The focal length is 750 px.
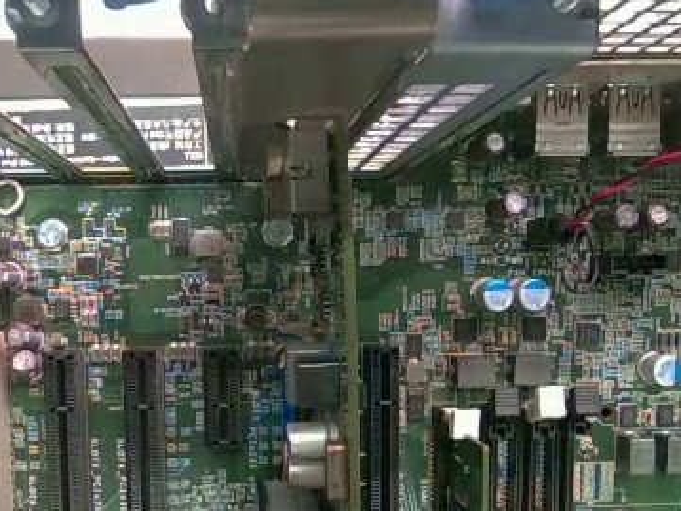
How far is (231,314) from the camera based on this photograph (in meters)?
0.19

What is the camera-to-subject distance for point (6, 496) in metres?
0.18

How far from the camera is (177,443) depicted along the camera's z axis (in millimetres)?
191

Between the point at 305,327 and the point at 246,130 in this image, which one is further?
the point at 305,327

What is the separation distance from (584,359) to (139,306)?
119 mm

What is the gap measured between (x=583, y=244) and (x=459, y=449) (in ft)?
0.21

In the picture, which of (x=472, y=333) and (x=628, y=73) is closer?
(x=628, y=73)

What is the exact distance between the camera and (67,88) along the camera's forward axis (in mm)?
103

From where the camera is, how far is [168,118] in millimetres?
133

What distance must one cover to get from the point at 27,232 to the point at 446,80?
0.13 m

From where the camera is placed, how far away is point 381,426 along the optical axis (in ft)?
0.63

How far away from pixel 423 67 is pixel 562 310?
0.12 m

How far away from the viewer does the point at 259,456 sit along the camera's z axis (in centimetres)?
19.4

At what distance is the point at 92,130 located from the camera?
139mm

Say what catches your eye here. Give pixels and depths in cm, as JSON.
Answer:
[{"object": "green motherboard", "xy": [122, 257], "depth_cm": 19.1}]

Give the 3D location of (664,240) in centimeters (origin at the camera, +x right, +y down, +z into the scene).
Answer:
(8.5, -0.3, 21.1)

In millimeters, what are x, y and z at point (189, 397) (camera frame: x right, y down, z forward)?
(-40, 37, 192)

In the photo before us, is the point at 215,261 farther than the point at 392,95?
Yes
